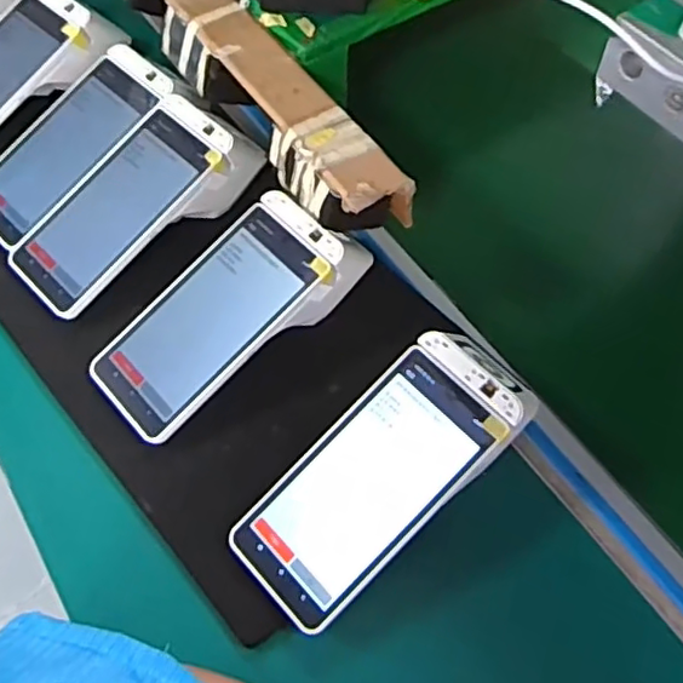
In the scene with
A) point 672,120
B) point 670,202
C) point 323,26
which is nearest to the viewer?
point 672,120

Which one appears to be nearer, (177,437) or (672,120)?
(672,120)

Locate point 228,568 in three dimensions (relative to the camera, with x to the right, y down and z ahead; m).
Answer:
(-0.071, 0.142, 0.444)

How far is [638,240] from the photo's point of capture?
2.376ft

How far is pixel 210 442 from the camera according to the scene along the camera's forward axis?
47.7 cm

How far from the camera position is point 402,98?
0.722 meters

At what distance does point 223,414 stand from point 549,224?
442 millimetres

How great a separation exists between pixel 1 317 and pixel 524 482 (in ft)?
1.303

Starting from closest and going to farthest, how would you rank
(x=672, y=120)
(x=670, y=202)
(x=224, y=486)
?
(x=672, y=120) < (x=224, y=486) < (x=670, y=202)

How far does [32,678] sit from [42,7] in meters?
0.558

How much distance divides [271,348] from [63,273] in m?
0.169

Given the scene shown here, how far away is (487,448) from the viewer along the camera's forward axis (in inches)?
16.50

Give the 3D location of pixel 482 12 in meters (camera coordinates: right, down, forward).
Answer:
(0.135, -0.315, 0.682)

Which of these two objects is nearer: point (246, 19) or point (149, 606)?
point (149, 606)

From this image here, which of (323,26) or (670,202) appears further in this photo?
(670,202)

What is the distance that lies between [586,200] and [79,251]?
501 millimetres

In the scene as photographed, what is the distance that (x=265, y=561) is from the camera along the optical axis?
0.425 meters

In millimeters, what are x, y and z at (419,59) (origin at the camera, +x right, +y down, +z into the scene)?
(77, -278, 703)

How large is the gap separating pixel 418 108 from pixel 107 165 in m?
0.327

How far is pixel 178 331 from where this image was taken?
49.6cm

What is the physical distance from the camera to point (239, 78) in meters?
0.533

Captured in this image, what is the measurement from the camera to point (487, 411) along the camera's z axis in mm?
426

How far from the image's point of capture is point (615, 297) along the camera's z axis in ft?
2.448
